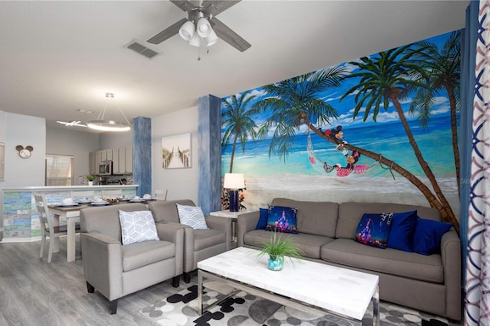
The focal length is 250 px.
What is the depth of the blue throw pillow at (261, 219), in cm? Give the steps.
Endpoints: (265, 208), (260, 229)
True span: about 31.0 cm
Span in pixels = sqrt((265 - 260)^2 + (229 - 208)^2) = 22 px
Depth = focal length * true span / span in pixels = 250 * 31.0 / 22 = 352.3 cm
